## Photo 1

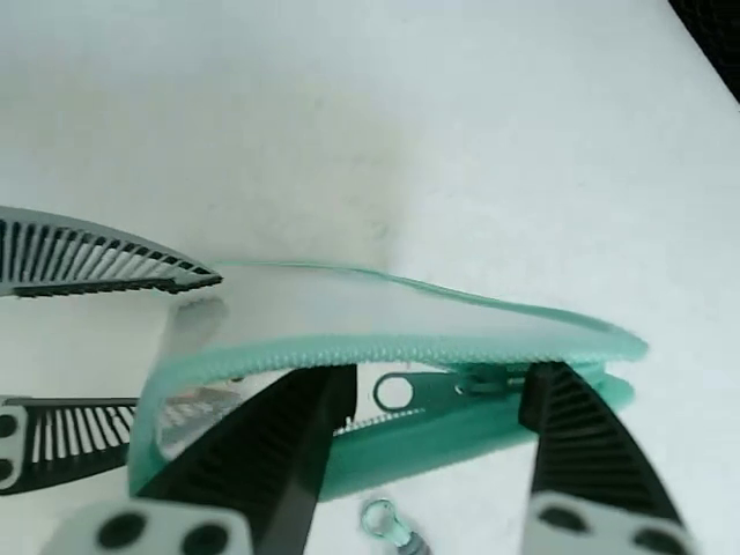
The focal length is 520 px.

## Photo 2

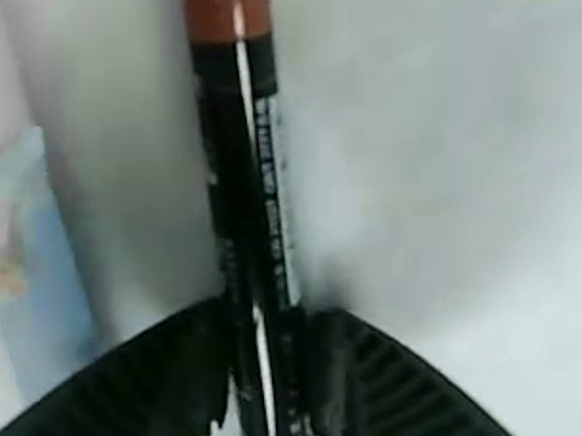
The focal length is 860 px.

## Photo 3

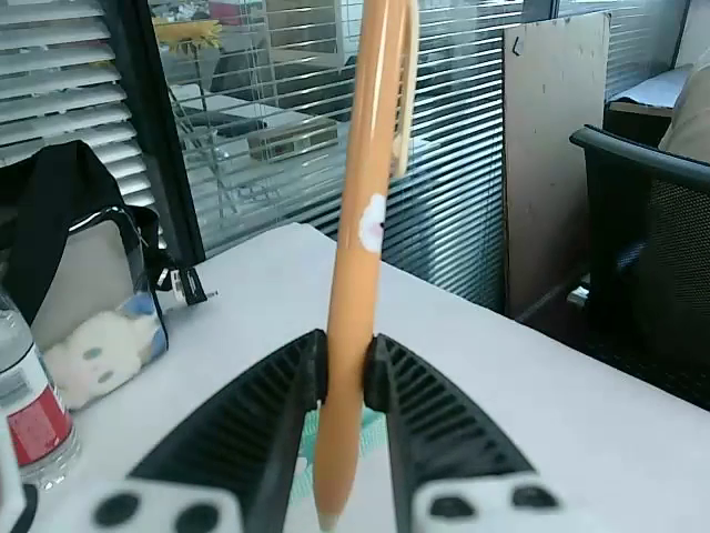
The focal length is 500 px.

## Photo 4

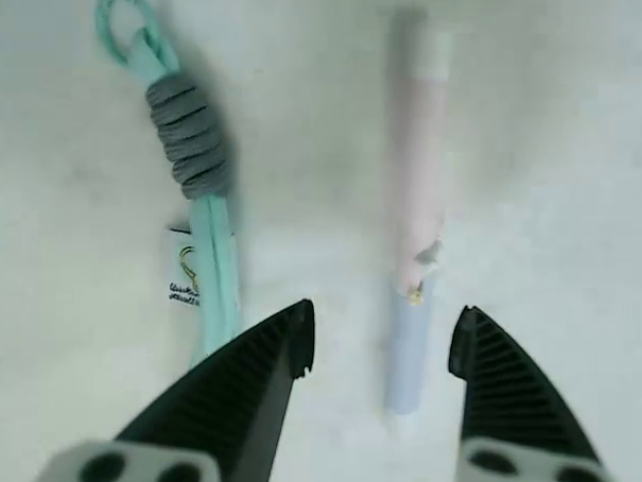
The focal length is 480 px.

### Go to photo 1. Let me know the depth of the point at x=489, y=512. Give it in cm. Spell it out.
twenty-eight centimetres

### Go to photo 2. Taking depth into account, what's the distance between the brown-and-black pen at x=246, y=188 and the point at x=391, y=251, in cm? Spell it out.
two centimetres

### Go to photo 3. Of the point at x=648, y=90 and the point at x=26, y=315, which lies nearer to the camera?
the point at x=26, y=315

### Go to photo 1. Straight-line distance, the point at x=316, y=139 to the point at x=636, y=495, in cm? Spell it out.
twenty-three centimetres

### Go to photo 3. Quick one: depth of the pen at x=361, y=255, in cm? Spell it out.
thirteen centimetres

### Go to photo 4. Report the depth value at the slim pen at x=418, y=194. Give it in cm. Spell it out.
fourteen centimetres

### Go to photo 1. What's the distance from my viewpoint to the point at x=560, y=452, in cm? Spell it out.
nine centimetres

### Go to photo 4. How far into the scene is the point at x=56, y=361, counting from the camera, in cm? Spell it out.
twenty centimetres

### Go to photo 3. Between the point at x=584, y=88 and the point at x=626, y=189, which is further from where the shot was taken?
the point at x=584, y=88

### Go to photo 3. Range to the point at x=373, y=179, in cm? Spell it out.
thirteen centimetres

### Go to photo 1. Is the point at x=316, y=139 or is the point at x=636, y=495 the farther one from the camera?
the point at x=316, y=139

